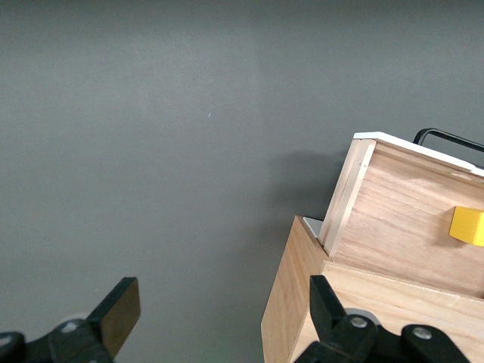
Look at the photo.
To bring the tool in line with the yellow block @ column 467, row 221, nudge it right.
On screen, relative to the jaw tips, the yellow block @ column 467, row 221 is higher.
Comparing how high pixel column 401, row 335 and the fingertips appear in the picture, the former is lower.
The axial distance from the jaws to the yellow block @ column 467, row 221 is 28 centimeters.
